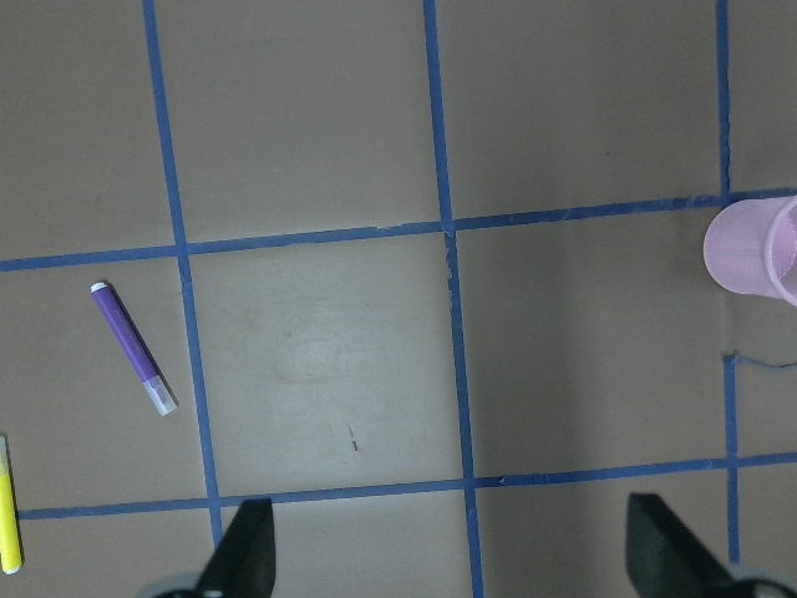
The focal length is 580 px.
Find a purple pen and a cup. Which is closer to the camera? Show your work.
Purple pen: pixel (132, 348), depth: about 52.6 cm
Cup: pixel (755, 249), depth: about 42.1 cm
Compare the depths: 42.1 < 52.6
Closer: cup
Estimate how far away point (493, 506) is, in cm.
53.9
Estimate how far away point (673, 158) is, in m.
0.498
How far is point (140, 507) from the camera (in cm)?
55.1
